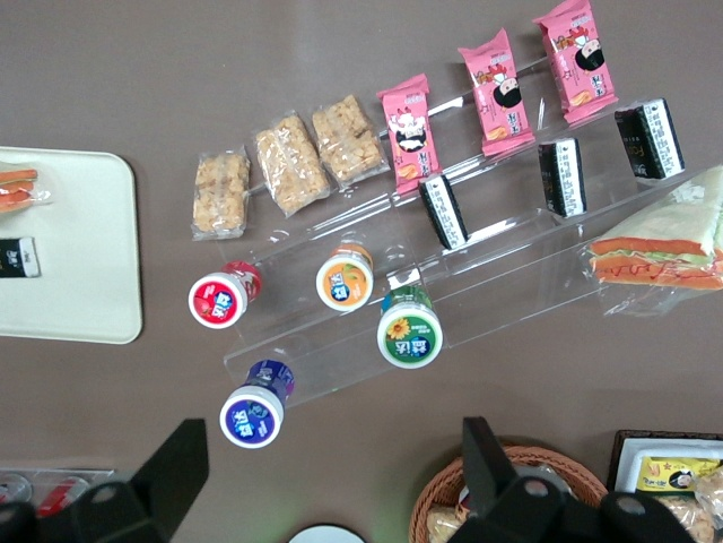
From the lens, the gum is about 366 millimetres away.
The lateral shift required before the jaws line up with the gum is 45 millimetres to the right.
